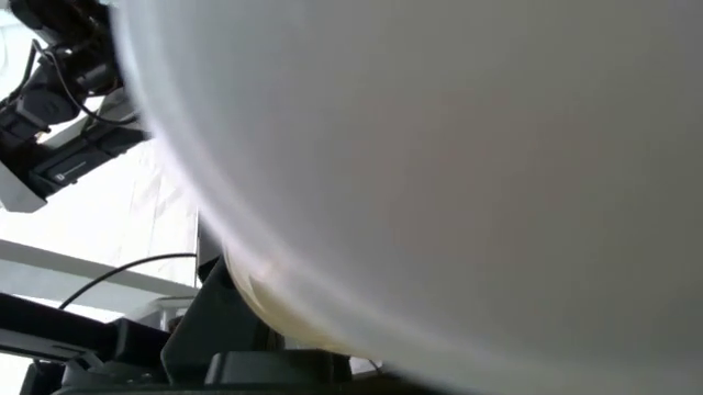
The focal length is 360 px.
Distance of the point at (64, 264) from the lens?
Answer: About 123.2 centimeters
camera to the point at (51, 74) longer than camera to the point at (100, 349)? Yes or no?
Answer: Yes
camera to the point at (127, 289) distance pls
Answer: About 137.8 centimeters
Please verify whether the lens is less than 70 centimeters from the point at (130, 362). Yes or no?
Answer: Yes
